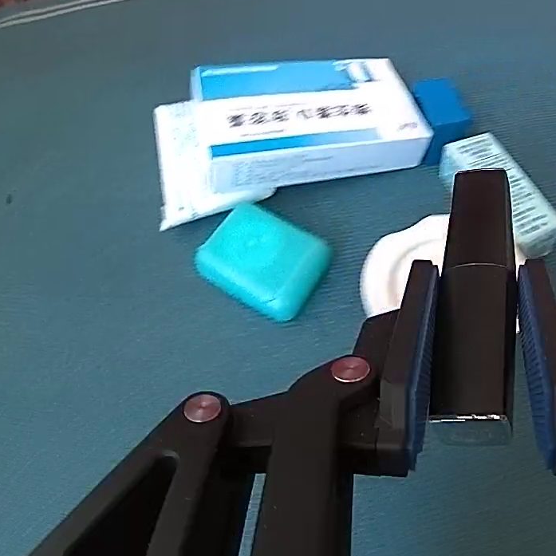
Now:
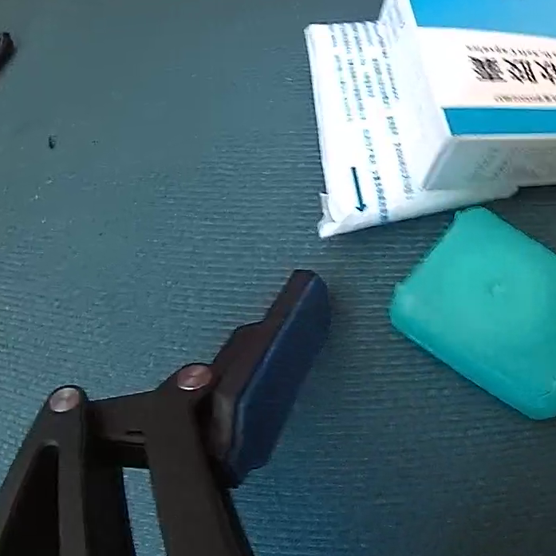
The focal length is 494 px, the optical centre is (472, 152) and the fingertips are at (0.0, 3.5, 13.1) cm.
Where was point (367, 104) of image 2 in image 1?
[186, 150]
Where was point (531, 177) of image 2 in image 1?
[275, 180]
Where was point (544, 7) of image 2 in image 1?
[288, 74]
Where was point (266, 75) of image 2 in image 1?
[141, 136]
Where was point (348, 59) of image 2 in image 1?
[178, 125]
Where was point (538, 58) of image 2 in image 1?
[272, 108]
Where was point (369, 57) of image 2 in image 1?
[188, 122]
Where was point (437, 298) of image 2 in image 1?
[217, 253]
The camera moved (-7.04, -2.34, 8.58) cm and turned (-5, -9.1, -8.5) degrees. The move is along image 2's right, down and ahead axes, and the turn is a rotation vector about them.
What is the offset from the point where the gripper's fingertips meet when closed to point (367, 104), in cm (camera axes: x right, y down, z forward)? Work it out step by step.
Match in image 1: (186, 150)
Lens distortion: too large to triangulate
Depth by eye ≈ 14.1 cm
Right of the camera = (x - centre x) * depth / focal length = (367 - 472) * 14.1 / 494 = -3.0 cm
Down from the camera = (y - centre y) * depth / focal length = (104 - 152) * 14.1 / 494 = -1.4 cm
From the fingertips = (right, down, depth) - fingertips = (-3.0, -1.4, 14.1) - (0.0, 3.5, 13.1) = (-3.0, -4.9, 1.0) cm
Between the fingers? no
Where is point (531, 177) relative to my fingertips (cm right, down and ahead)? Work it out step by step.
Match in image 1: (275, 180)
Lens distortion: too large to triangulate
Depth by eye ≈ 13.6 cm
Right of the camera = (x - centre x) * depth / focal length = (531 - 472) * 13.6 / 494 = 1.6 cm
Down from the camera = (y - centre y) * depth / focal length = (177 - 152) * 13.6 / 494 = 0.7 cm
From the fingertips = (right, down, depth) - fingertips = (1.6, 0.7, 13.6) - (0.0, 3.5, 13.1) = (1.6, -2.8, 0.5) cm
Between the fingers? no
